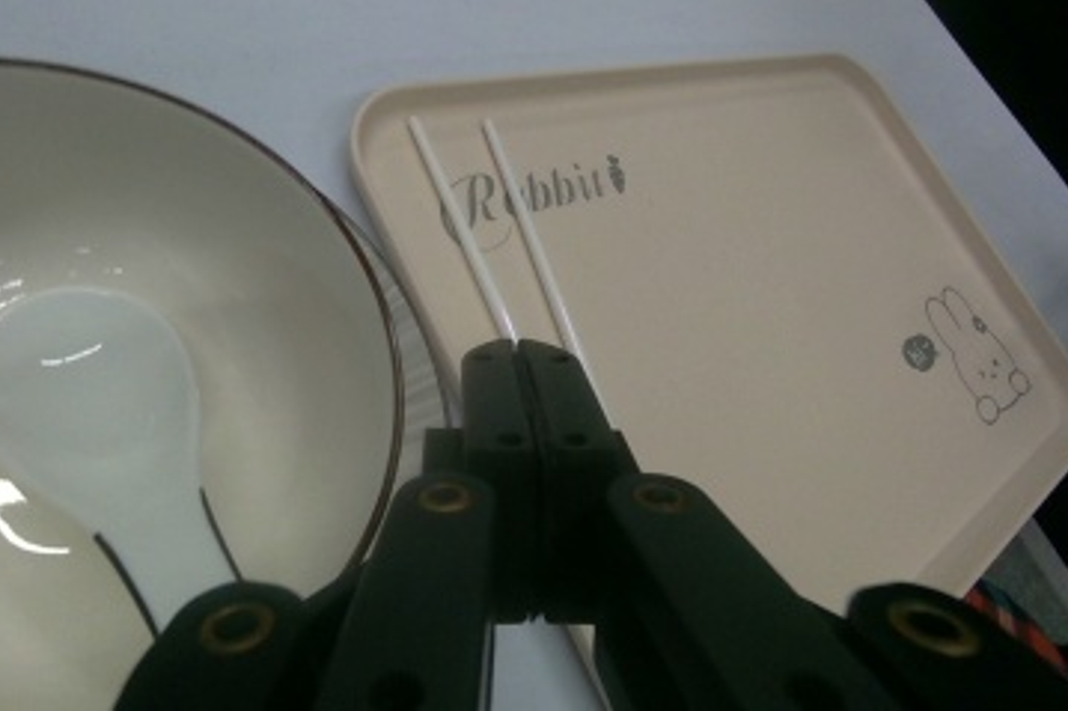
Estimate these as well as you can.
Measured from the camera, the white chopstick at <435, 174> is 24 centimetres away.
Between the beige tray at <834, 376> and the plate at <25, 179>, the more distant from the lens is the beige tray.
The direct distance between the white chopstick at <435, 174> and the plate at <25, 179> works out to 13 centimetres.
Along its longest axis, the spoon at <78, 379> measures 7 centimetres.
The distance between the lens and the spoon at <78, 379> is 16 centimetres.
